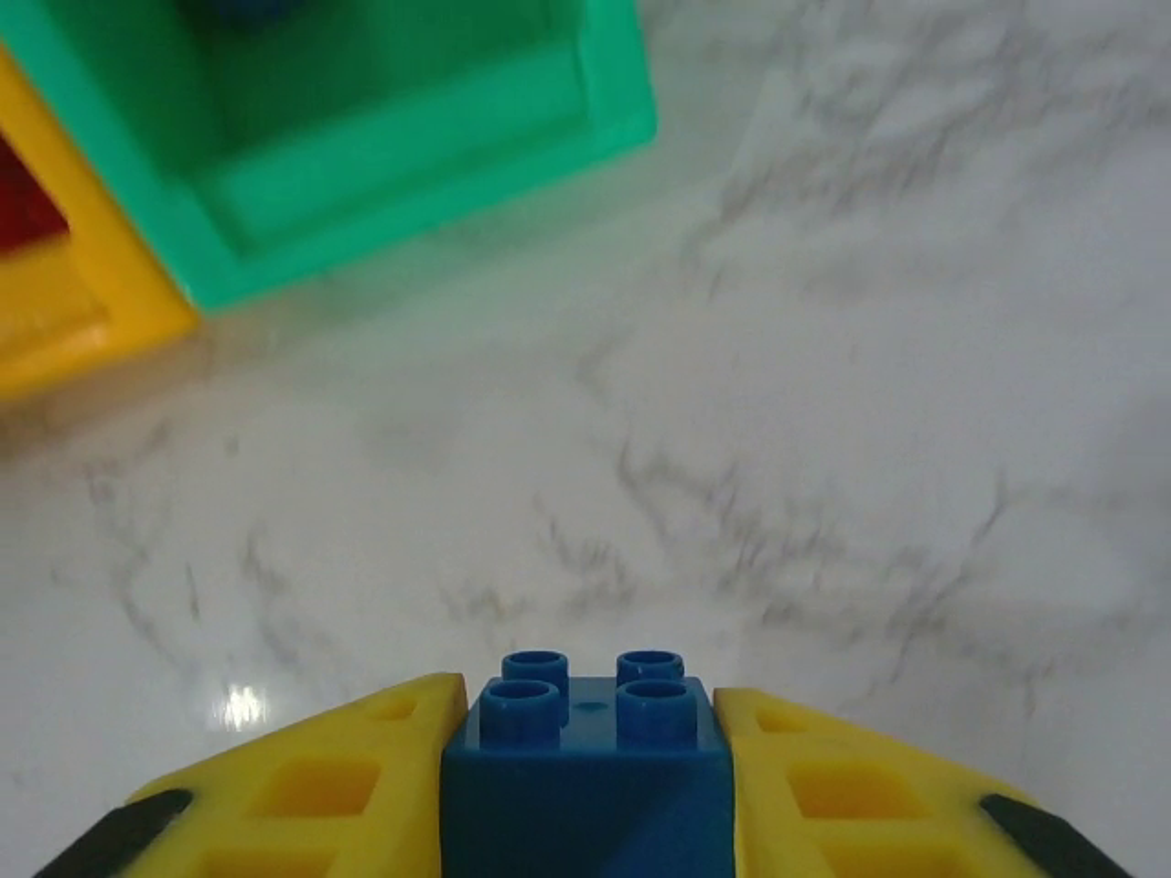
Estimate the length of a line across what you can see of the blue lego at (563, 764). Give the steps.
Actual size ≈ 2.8 cm
Opposite edges: (441, 764), (732, 764)
Apparent size = 732 - 441 = 291 px
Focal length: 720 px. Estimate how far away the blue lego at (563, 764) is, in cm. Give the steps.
Depth = focal length × actual size / apparent size = 720 × 2.8 / 291 = 6.9 cm
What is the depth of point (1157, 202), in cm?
18.7
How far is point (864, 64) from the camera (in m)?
0.204
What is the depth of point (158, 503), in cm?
19.6
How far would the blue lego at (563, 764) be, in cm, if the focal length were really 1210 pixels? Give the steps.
Depth = focal length × actual size / apparent size = 1210 × 2.8 / 291 = 11.6 cm
